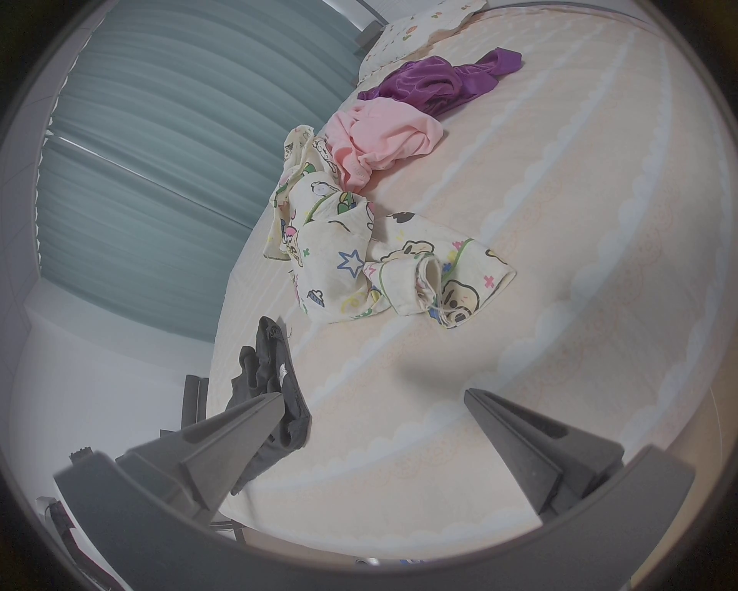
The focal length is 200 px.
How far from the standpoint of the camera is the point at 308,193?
185 mm

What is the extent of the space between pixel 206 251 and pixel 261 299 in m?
1.54

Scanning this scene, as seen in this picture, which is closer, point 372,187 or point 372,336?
point 372,336

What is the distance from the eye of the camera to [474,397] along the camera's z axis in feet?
0.26

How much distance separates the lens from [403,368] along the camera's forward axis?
140 mm

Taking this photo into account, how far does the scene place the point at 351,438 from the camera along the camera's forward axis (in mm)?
147

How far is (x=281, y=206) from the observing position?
8.83 inches

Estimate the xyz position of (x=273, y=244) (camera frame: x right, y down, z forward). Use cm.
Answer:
(-12.1, -6.6, 23.2)

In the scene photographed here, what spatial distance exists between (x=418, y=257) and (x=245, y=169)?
64.29 inches

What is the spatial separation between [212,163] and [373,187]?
154.1 centimetres

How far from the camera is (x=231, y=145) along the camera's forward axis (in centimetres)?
98.0

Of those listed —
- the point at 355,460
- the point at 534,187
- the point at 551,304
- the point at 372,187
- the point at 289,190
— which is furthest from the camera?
the point at 372,187

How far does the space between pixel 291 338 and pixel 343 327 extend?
0.12 m

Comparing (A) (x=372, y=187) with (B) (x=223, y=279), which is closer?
(A) (x=372, y=187)

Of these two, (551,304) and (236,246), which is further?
(236,246)

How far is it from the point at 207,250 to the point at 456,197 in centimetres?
195.0

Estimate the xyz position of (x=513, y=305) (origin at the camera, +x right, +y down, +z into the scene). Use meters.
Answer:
(0.085, 0.006, 0.102)

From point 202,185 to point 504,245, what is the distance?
5.853 ft

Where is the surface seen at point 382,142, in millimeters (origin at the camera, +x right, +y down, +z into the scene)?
(16, -176, 194)

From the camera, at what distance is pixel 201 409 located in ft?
4.87

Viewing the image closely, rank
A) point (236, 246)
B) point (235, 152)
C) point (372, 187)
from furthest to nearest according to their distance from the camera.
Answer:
point (236, 246) > point (235, 152) > point (372, 187)

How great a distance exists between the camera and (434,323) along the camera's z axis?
13.5 cm

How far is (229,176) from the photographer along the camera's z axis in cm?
111.8
